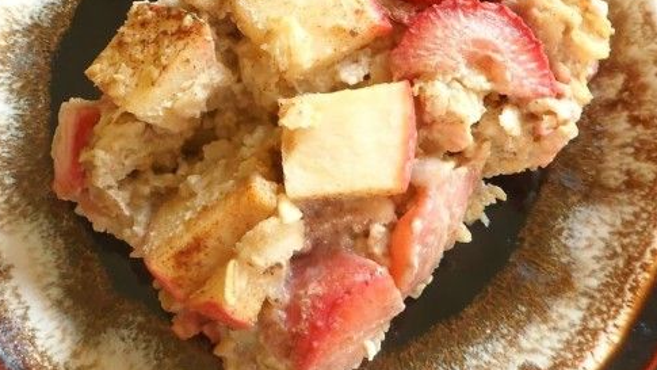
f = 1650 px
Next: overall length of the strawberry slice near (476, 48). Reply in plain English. Measured end to end, the strawberry slice near (476, 48) is approximately 0.029 m.
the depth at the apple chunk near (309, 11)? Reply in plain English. The range from the camera to the apple chunk near (309, 11) is 0.330 m.
